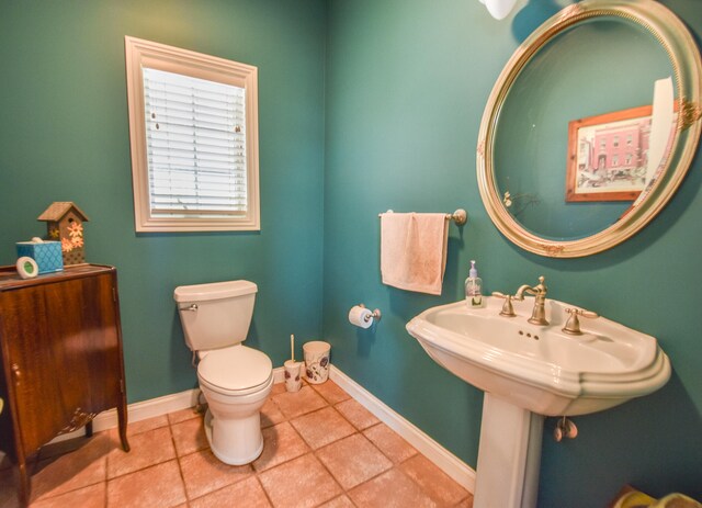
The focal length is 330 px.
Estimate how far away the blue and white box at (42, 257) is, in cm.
136.6
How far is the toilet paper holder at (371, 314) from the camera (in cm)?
194.8
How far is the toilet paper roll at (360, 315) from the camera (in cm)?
193.4
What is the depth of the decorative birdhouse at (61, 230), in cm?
154.3
